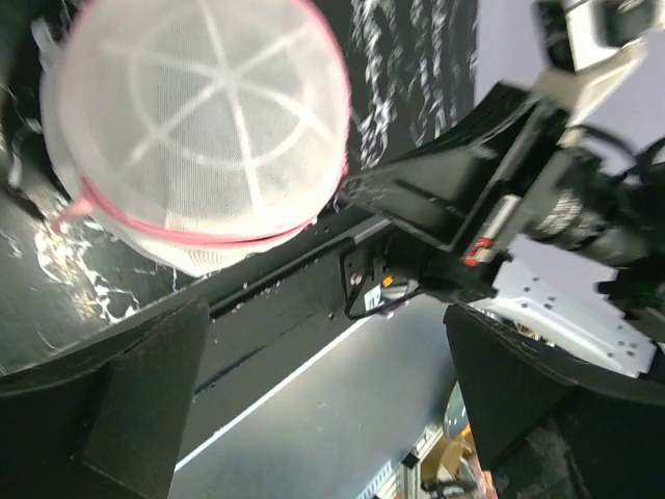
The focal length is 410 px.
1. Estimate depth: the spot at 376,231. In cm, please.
53.0 cm.
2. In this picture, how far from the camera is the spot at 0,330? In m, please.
0.259 m.
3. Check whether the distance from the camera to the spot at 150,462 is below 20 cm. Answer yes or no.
Yes.
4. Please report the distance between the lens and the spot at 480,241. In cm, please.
24.1 cm.
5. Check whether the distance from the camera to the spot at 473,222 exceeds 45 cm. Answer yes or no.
No.
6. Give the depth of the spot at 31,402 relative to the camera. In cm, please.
6.1 cm.
